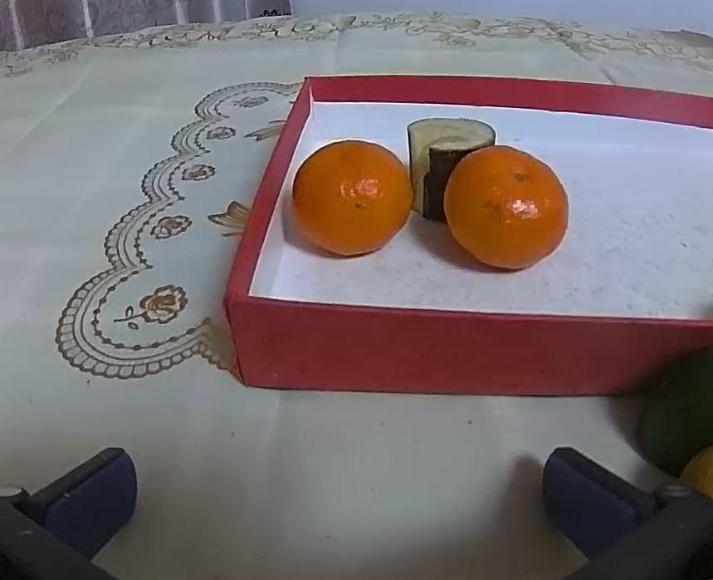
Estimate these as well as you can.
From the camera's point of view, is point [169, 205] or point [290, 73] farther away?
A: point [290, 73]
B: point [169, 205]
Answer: A: point [290, 73]
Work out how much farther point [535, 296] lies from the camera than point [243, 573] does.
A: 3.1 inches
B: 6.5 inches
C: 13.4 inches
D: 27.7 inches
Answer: A: 3.1 inches
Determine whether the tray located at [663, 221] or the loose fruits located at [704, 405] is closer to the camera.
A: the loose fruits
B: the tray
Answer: A: the loose fruits
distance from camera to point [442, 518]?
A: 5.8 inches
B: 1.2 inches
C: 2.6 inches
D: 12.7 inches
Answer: A: 5.8 inches
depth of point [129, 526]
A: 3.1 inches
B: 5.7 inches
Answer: B: 5.7 inches
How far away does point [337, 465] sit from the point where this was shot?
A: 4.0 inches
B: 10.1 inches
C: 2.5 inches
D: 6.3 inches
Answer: D: 6.3 inches
